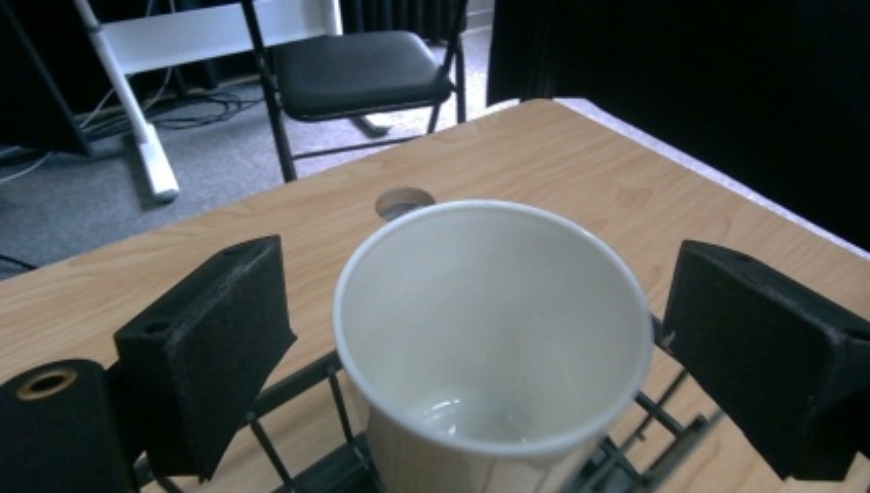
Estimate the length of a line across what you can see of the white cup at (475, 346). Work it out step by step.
Real size ~ 6.5 cm
Endpoints: (337, 346), (651, 346)
Size in the image = 651 - 337 = 314 px
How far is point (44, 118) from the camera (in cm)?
123.3
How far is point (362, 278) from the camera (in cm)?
11.5
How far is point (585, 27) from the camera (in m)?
1.263
